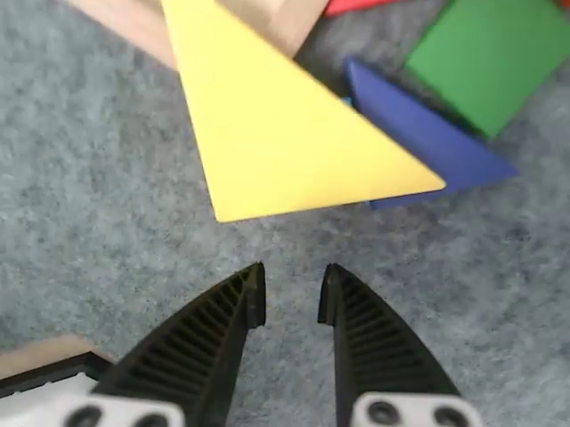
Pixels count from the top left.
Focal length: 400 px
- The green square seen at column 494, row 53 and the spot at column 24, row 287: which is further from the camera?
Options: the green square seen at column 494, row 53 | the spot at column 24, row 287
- the spot at column 24, row 287
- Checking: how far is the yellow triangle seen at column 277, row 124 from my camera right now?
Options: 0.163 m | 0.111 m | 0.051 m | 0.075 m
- 0.111 m
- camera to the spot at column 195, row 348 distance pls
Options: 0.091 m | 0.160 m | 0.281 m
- 0.091 m
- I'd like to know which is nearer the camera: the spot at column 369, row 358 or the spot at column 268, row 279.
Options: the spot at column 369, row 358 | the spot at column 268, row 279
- the spot at column 369, row 358
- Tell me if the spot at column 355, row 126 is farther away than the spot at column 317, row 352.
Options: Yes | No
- No
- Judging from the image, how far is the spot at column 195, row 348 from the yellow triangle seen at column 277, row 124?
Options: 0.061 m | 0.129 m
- 0.061 m
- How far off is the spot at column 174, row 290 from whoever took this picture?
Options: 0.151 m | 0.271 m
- 0.151 m
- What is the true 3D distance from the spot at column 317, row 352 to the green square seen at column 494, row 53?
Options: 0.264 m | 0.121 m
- 0.121 m
